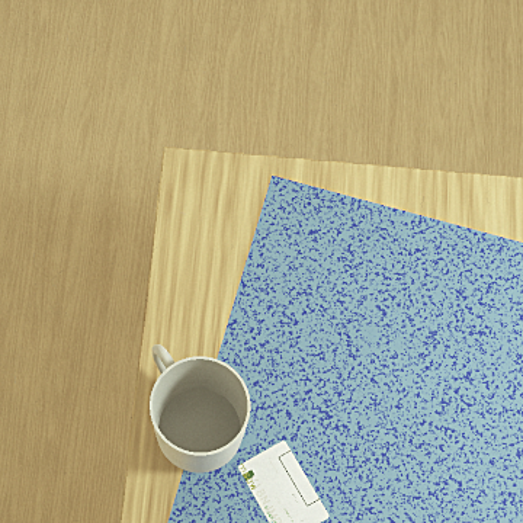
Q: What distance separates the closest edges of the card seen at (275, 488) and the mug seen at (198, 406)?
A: 10 mm
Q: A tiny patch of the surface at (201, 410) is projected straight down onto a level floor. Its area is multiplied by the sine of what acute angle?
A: 90°
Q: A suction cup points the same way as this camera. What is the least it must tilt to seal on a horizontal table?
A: 20°
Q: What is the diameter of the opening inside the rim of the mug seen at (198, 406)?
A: 87 mm
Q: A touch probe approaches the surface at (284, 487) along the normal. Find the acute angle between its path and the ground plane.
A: 90°
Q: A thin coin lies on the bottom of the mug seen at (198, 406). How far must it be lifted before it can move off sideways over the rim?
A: 106 mm
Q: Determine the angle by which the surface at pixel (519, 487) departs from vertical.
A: 90°
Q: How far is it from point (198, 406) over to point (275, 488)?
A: 111 mm
